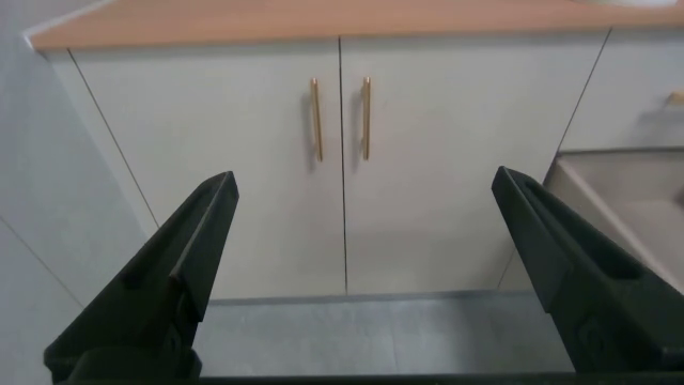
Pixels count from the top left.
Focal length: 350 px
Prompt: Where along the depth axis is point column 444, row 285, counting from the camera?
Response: Point column 444, row 285 sits about 91.6 centimetres away.

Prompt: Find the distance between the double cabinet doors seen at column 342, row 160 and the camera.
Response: It's 65.1 centimetres away.

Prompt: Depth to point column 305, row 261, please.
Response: Its depth is about 84.6 centimetres.

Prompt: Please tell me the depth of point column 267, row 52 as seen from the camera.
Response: It's about 51.6 centimetres away.

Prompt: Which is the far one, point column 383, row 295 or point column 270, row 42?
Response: Point column 383, row 295, by depth.

